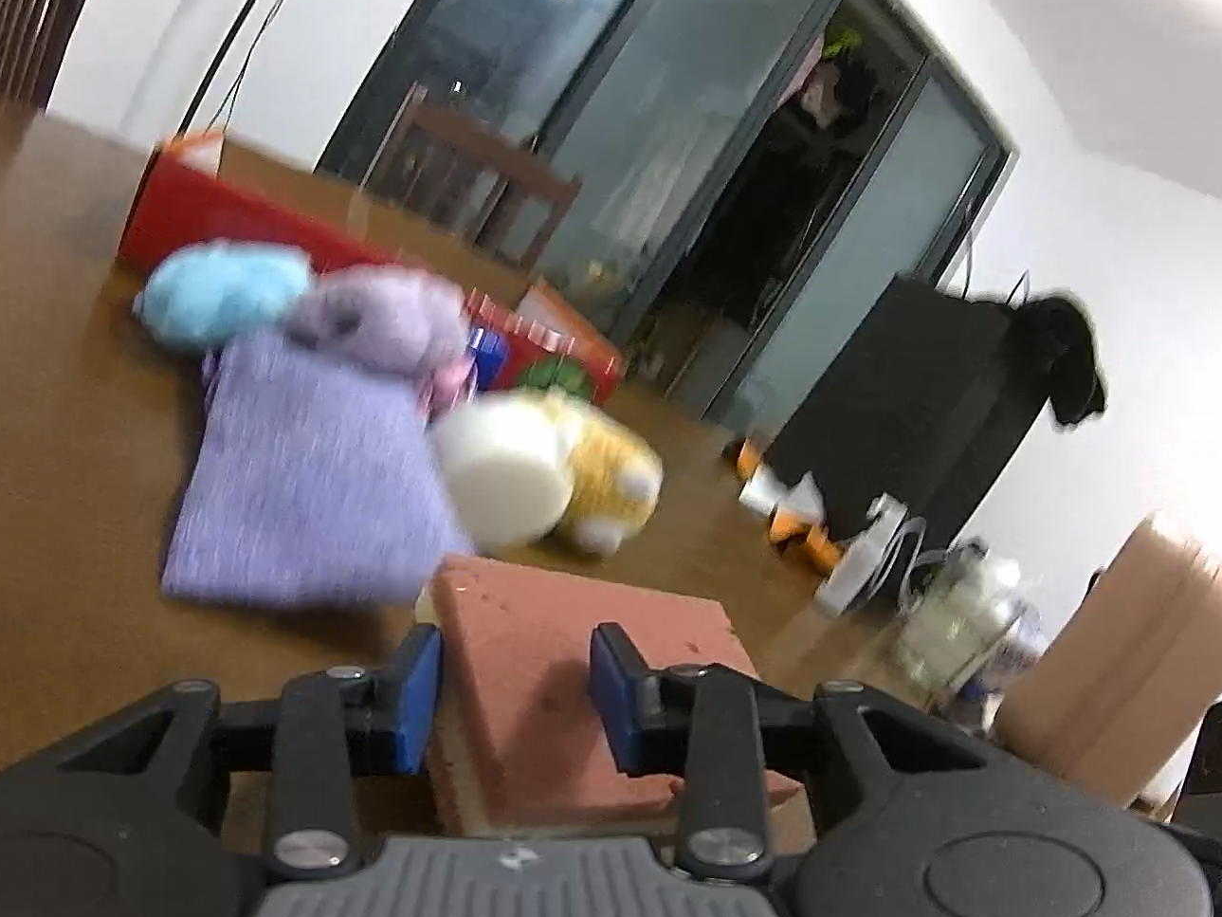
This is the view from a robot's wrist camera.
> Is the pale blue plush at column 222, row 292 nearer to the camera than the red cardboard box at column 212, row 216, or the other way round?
The pale blue plush is nearer the lens.
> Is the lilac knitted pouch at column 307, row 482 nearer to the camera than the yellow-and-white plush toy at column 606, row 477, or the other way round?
The lilac knitted pouch is nearer the lens.
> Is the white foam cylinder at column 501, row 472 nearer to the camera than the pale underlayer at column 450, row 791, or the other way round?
The pale underlayer is nearer the lens.
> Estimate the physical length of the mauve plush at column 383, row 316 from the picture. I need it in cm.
Around 7.6 centimeters long.
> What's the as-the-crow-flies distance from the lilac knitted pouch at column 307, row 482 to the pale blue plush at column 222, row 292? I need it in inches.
Looks like 5.1 inches.
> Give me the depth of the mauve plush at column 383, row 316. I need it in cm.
About 27.5 centimeters from the camera.
